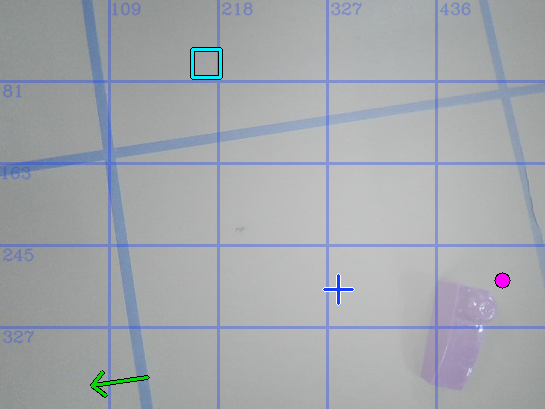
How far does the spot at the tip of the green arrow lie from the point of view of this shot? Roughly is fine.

about 0.35 m

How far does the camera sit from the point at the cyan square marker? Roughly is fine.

about 0.39 m

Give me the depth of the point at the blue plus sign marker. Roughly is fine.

about 0.38 m

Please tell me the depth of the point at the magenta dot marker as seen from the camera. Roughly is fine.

about 0.39 m

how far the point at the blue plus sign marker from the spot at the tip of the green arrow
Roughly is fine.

about 0.24 m

